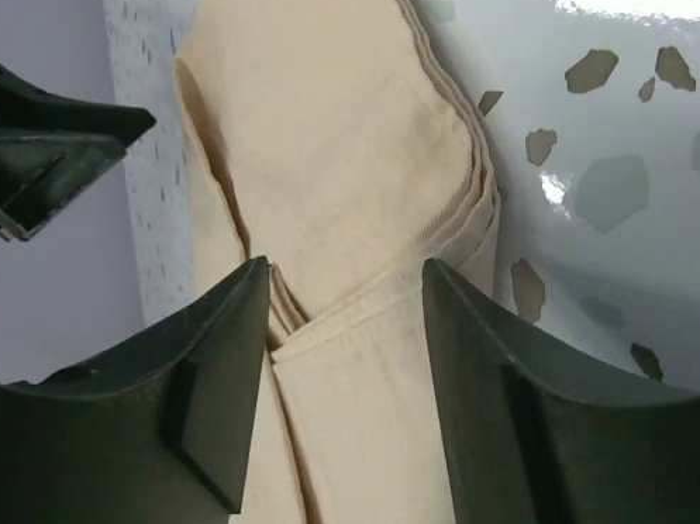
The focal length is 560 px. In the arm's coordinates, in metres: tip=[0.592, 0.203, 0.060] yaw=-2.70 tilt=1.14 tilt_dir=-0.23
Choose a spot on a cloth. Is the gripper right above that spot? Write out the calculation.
Cloth: at (337, 161)
Where the gripper would land: (436, 247)
Gap right in the picture ≈ -0.066 m
Gap up in the picture ≈ 0.013 m
Picture right, in the arm's axes = (cos(yaw), sin(yaw)) = (cos(-2.70), sin(-2.70)) = (-0.904, -0.427)
Picture up, in the arm's axes = (-sin(yaw), cos(yaw)) = (0.427, -0.904)
Move = gap right · picture right + gap up · picture up = -0.066 · (-0.904, -0.427) + 0.013 · (0.427, -0.904) = (0.065, 0.016) m
Target = tip + move = (0.592, 0.203) + (0.065, 0.016) = (0.657, 0.219) m
Length of the move = √(0.065² + 0.016²) = 0.067 m
Lined up (within 0.02 m)? 0.067 ≥ 0.02, so no
